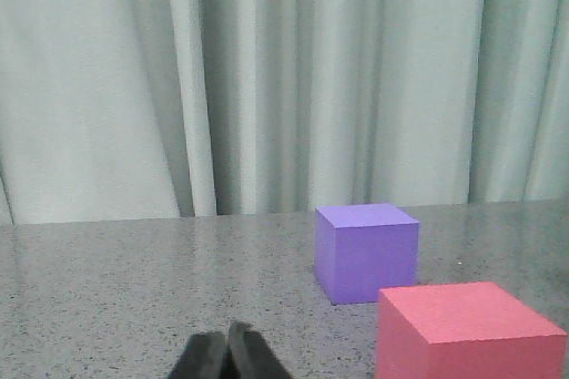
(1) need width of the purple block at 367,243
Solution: Just about 7.7 centimetres.
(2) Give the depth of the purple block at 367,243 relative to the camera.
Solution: Somewhere near 38.8 centimetres.
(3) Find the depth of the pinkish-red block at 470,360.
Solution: Its depth is about 22.8 centimetres.
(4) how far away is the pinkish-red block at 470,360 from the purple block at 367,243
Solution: Roughly 16.7 centimetres in a straight line.
